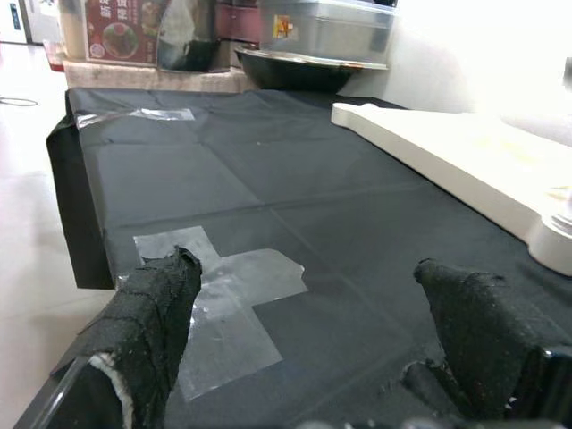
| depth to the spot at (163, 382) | 8 cm |
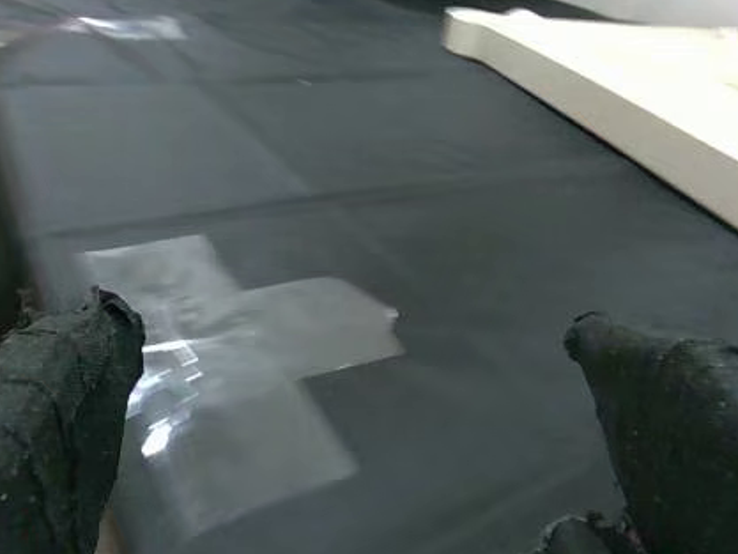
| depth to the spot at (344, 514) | 22 cm |
